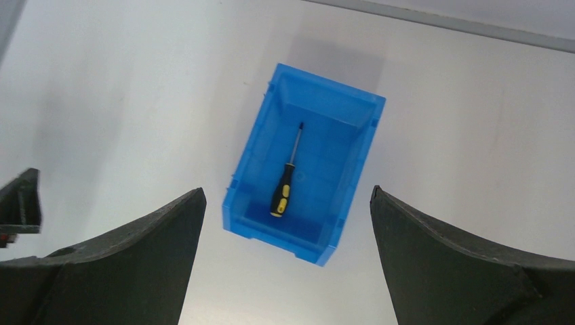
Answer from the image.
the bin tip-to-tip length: 9 in
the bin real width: 6 in
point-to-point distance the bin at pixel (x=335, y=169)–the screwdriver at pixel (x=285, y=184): 3 in
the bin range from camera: 19 in
